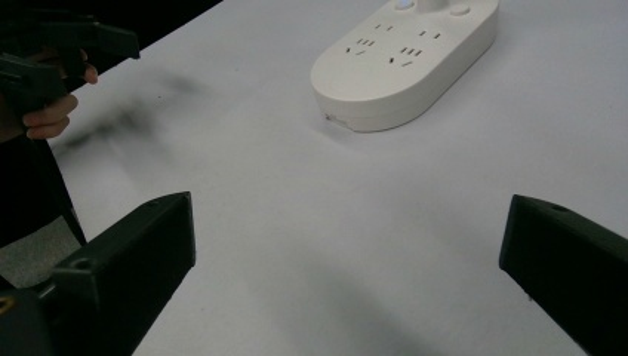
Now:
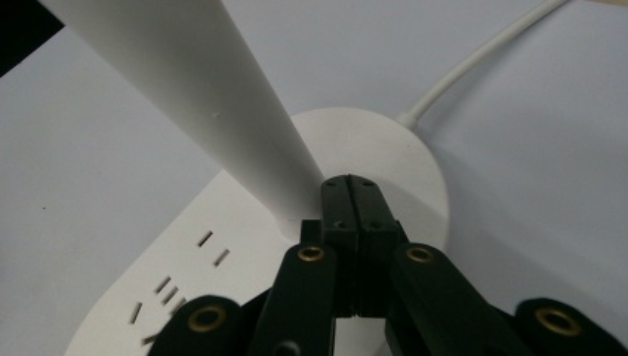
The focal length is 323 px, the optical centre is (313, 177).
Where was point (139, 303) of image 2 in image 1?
[348, 47]
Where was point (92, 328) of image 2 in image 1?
[323, 60]
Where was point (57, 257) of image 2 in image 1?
[255, 83]
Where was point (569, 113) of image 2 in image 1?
out of view
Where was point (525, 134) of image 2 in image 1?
out of view
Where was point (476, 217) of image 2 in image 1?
[509, 23]
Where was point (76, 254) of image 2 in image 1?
[269, 79]
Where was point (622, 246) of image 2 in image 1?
[579, 16]
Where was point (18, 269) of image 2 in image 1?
[228, 93]
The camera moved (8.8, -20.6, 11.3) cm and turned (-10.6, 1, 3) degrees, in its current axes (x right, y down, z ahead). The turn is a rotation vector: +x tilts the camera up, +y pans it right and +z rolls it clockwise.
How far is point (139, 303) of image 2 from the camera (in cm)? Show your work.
In image 1: (348, 47)
Lens distortion: small
Without the rotation = (348, 47) rotated by (10.6, -1, -3) degrees = (336, -30)
Shift in y = -30 - 303 = -333 px
Pixels from centre = -30 - 177 = -207 px
Depth = (focal length · move down - pixels from centre · move ahead) / shift = (323 · (-20.6) - (-207) · 11.3) / (-333) = (-6653.8 - (-2339.1)) / (-333) = -4314.7 / (-333) = 13.0 cm
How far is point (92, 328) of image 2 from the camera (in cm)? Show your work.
In image 1: (323, 60)
Lens distortion: small
Without the rotation = (323, 60) rotated by (10.6, -1, -3) degrees = (310, -14)
Shift in y = -14 - 328 = -342 px
Pixels from centre = -14 - 177 = -191 px
Depth = (focal length · move down - pixels from centre · move ahead) / shift = (323 · (-20.6) - (-191) · 11.3) / (-342) = (-6653.8 - (-2158.3)) / (-342) = -4495.5 / (-342) = 13.1 cm
